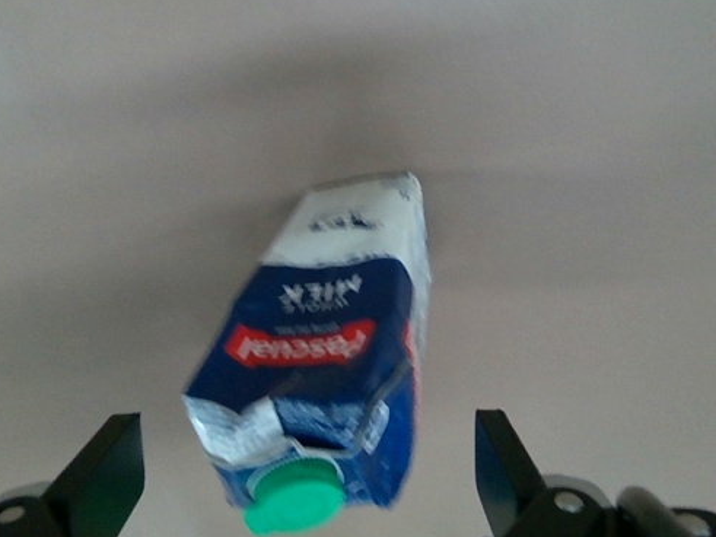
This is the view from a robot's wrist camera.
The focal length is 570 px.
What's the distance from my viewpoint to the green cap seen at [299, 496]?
195 millimeters.
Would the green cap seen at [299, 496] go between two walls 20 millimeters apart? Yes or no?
No.
